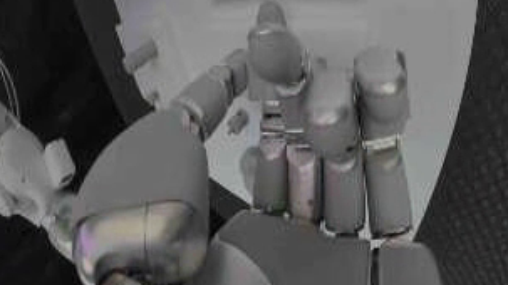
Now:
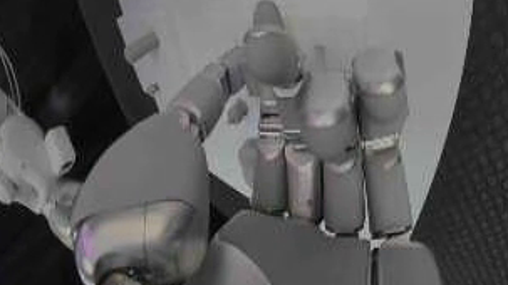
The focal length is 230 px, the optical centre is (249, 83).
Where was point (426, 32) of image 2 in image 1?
[428, 44]
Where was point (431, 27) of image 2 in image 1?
[433, 39]
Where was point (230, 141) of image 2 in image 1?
[231, 150]
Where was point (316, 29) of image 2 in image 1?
[317, 41]
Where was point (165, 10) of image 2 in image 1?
[164, 20]
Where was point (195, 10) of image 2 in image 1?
[194, 20]
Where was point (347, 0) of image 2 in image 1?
[349, 12]
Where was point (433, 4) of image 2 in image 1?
[435, 16]
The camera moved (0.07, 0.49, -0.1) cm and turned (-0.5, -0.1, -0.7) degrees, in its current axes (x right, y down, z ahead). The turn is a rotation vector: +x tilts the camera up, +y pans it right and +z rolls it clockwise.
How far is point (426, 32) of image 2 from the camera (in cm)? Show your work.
Same point in image 1: (428, 44)
Lens distortion: too large to triangulate
Depth ≈ 8.8 cm
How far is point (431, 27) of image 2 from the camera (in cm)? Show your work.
Same point in image 1: (433, 39)
Lens distortion: too large to triangulate
Depth ≈ 8.5 cm
